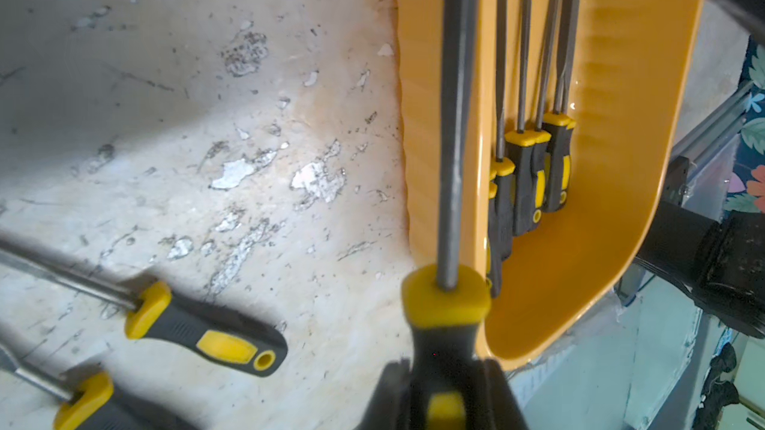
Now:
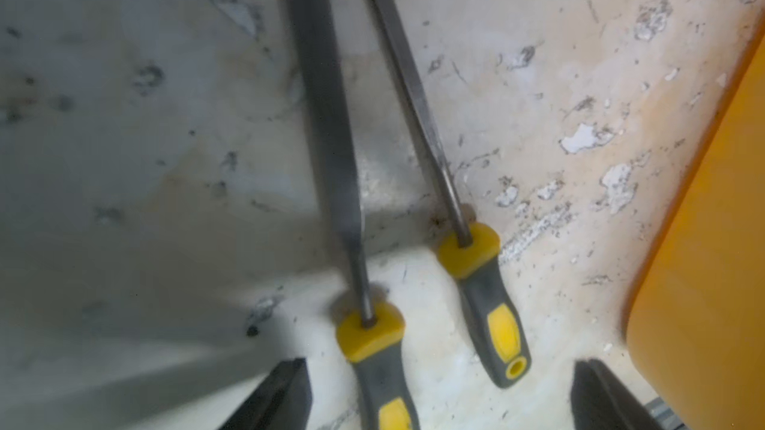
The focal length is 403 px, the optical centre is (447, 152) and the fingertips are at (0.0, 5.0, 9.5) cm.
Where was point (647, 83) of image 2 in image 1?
[284, 98]
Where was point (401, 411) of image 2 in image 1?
out of view
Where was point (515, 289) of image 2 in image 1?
[254, 299]
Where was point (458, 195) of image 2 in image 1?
[111, 278]
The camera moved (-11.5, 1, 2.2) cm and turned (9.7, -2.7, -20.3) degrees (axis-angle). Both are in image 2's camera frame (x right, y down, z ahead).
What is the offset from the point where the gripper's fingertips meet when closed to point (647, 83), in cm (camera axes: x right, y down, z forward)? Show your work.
In image 1: (284, 98)
Lens distortion: small
With the camera's turn undone = (284, 98) rotated by (-9.7, 2.7, 20.3) degrees = (324, 118)
Parallax in x = 324 - 647 = -323 px
Pixels from centre = 324 - 447 = -123 px
Depth = (focal length · move right - pixels from centre · move ahead) / parallax = (403 · (-11.5) - (-123) · 2.2) / (-323) = (-4634.5 - (-270.6)) / (-323) = -4363.9 / (-323) = 13.5 cm
Right of the camera = (x - centre x) · depth / focal length = (647 - 447) · 13.5 / 403 = 6.7 cm
Down from the camera = (y - centre y) · depth / focal length = (83 - 152) · 13.5 / 403 = -2.3 cm
From the fingertips = (right, down, depth) - fingertips = (6.7, -2.3, 13.5) - (0.0, 5.0, 9.5) = (6.7, -7.3, 4.0) cm
Between the fingers? no
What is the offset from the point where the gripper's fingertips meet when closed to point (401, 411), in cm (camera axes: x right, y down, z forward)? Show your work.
In image 1: out of view, so can't triangulate
Depth ≈ 11.0 cm
Right of the camera ≈ -1.3 cm
Down from the camera ≈ 6.6 cm
From the fingertips = (right, down, depth) - fingertips = (-1.3, 6.6, 11.0) - (0.0, 5.0, 9.5) = (-1.3, 1.6, 1.5) cm
Between the fingers? no
